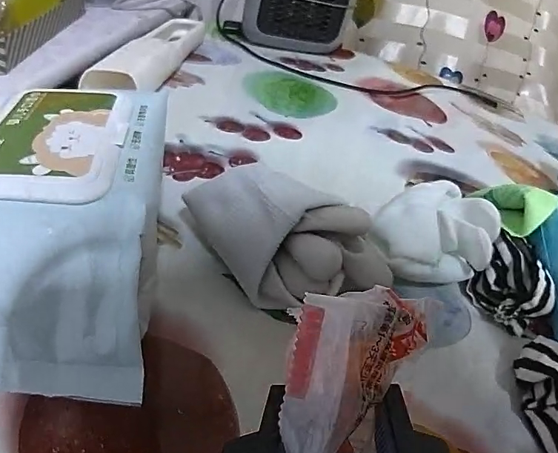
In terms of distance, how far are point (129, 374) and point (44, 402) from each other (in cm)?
5.1

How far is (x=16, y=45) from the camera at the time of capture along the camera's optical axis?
366 mm

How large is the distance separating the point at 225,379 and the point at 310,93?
0.30 metres

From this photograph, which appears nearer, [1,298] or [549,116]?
[1,298]

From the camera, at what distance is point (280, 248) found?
0.604 feet

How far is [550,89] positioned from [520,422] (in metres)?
0.66

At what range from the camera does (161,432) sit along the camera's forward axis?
14.7 cm

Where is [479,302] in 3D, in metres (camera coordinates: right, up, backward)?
(0.105, -0.039, -0.221)

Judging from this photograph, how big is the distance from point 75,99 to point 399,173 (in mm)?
219

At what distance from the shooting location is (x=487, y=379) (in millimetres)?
187

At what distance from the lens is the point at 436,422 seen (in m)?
0.17

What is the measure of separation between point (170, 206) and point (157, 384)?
0.11 metres

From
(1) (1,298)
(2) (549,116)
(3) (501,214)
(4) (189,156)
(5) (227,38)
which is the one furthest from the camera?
(2) (549,116)

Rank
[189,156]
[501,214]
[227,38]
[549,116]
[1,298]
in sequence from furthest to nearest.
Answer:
[549,116] > [227,38] > [189,156] > [501,214] > [1,298]

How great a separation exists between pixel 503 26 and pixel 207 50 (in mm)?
447

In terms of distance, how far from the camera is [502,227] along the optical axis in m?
0.21

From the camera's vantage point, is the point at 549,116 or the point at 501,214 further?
the point at 549,116

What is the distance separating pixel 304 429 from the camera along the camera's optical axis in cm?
8.8

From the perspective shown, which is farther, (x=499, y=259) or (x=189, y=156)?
(x=189, y=156)

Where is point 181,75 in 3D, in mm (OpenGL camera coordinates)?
(-88, 135, -386)

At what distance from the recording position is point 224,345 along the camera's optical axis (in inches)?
7.15

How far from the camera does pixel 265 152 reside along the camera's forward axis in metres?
0.30

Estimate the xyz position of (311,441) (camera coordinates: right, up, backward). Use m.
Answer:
(0.006, -0.044, -0.086)
